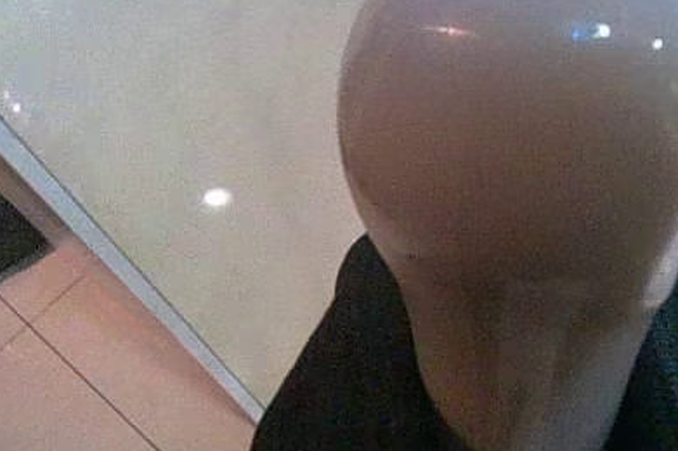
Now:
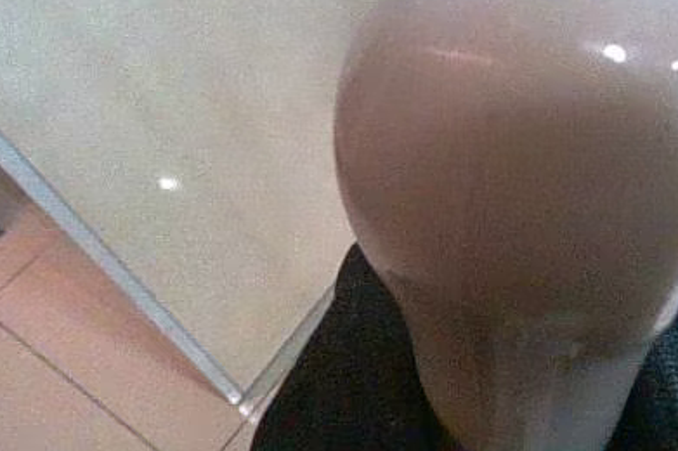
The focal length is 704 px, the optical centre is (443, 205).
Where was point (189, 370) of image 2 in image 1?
[227, 398]
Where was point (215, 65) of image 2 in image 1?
[263, 85]
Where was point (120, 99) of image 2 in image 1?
[162, 120]
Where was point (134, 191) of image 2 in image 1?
[174, 215]
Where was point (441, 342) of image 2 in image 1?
on the gripper
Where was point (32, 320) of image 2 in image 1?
[75, 337]
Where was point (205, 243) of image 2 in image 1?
[246, 270]
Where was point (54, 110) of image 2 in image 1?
[94, 129]
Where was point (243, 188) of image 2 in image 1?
[288, 214]
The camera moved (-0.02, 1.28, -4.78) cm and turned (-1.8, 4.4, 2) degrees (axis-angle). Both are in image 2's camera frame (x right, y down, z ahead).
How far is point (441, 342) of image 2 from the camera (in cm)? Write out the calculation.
In image 1: it moves with the camera, so can't triangulate
Depth by eye ~ 6.0 cm
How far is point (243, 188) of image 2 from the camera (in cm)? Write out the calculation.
In image 1: (288, 214)
Lens distortion: small
Without the rotation = (288, 214) rotated by (1.8, -4.4, -2) degrees = (230, 198)
Parallax in x = 230 - 243 = -13 px
Pixels from centre = 230 - 443 = -213 px
Depth = (focal length * move right - pixels from centre * move ahead) / parallax = (704 * (-0.02) - (-213) * (-4.78)) / (-13) = (-14.08 - 1018.14) / (-13) = -1032.22 / (-13) = 79.4 cm
